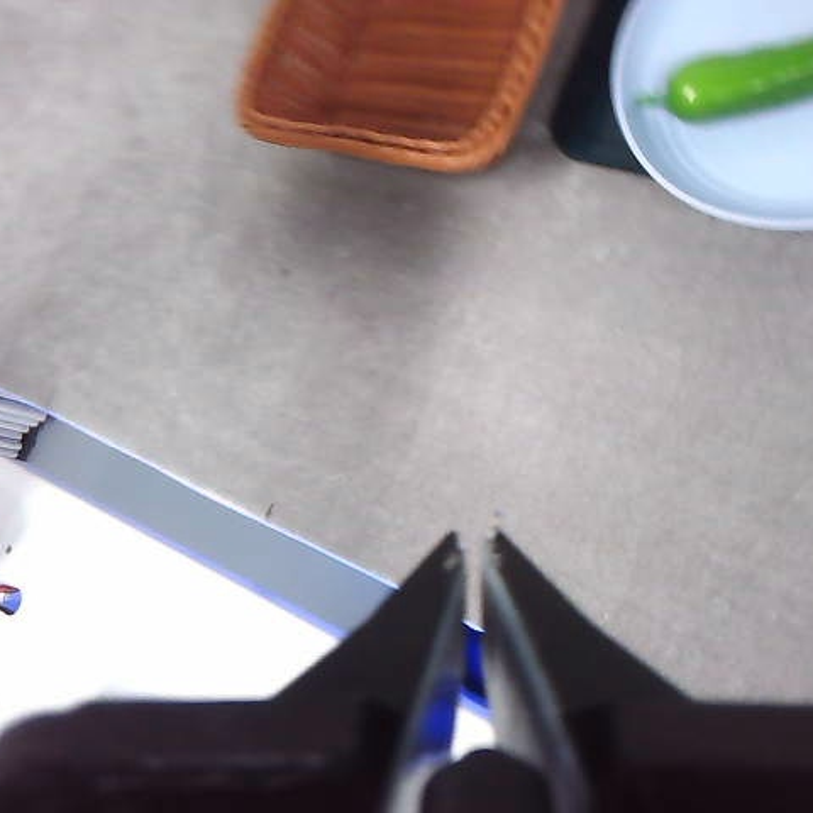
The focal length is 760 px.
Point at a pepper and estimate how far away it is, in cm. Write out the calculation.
Location: (807, 66)
Opposite edges: (797, 41), (812, 95)
Apparent size = √((812 - 797)² + (95 - 41)²) = 56 px
Physical size ≈ 2.6 cm
Distance from the camera = focal length × physical size / apparent size = 760 × 2.6 / 56 = 35.3 cm
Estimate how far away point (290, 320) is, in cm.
50.3
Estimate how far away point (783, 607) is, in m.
0.350
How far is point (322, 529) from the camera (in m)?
0.455
